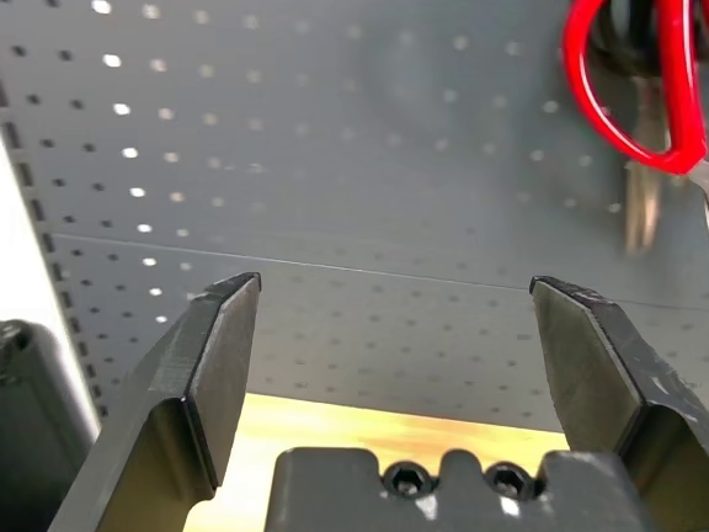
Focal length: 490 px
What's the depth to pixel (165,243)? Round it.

29 cm

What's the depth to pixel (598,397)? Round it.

9 cm

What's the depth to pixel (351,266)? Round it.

29 cm

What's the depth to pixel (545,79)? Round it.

22 cm

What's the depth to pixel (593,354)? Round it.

9 cm

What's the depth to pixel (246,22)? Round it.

22 cm

